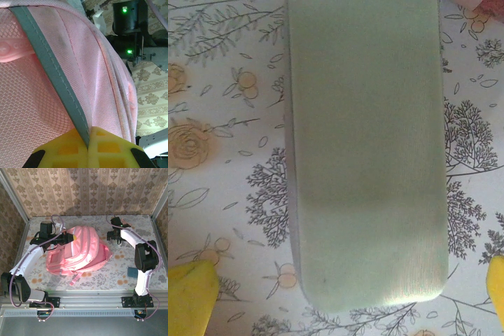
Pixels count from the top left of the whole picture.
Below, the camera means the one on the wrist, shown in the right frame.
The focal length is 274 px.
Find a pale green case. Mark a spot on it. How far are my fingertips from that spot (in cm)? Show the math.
Where the fingertips would meet: at (352, 272), depth ≈ 9.3 cm
Pale green case: at (365, 154), depth ≈ 11.8 cm
Forward = object depth - fingertip depth = 11.8 - 9.3 = 2.5 cm
Right of the fingertips ≈ 0.6 cm
Down from the fingertips ≈ -4.1 cm
Straight-line distance = √(forward² + right² + down²) = √(2.5² + 0.6² + (-4.1)²) = 4.8 cm
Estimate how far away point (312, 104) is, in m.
0.120
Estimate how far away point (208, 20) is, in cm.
15.9
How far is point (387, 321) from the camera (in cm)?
16.7
